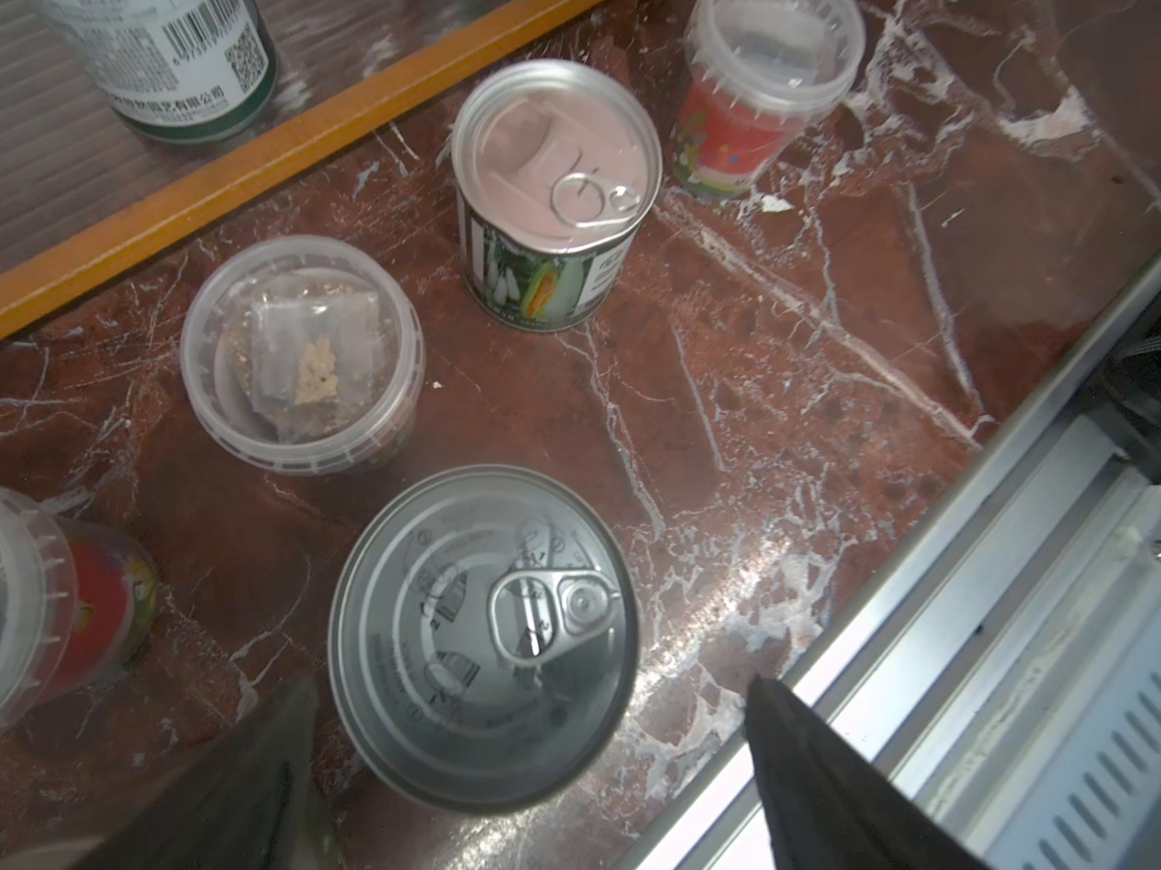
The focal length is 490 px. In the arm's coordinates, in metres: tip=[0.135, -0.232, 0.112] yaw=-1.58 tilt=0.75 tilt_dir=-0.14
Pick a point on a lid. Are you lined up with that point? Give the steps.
Lid: pixel (482, 629)
Where the gripper would land, going straight down: (515, 679)
Offset right in the image ≈ -0.008 m
Offset up in the image ≈ 0.011 m
Image right, in the arm's axes = (cos(yaw), sin(yaw)) = (cos(-1.58), sin(-1.58)) = (-0.009, -1.000)
Image up, in the arm's axes = (-sin(yaw), cos(yaw)) = (1.000, -0.009)
Move = offset right × image right + offset up × image up = -0.008 × (-0.009, -1.000) + 0.011 × (1.000, -0.009) = (0.011, 0.008) m
Goal = tip + move = (0.135, -0.232) + (0.011, 0.008) = (0.146, -0.224) m
Length of the move = √(0.011² + 0.008²) = 0.014 m
Lined up (within 0.02 m)? 0.014 < 0.02, so yes
